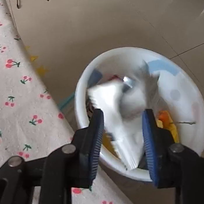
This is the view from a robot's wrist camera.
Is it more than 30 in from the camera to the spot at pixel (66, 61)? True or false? false
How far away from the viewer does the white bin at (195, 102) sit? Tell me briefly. About 9.9 in.
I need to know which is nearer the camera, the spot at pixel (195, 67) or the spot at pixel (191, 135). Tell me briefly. Pretty sure it's the spot at pixel (191, 135).
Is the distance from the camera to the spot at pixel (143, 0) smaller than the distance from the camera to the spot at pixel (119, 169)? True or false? false
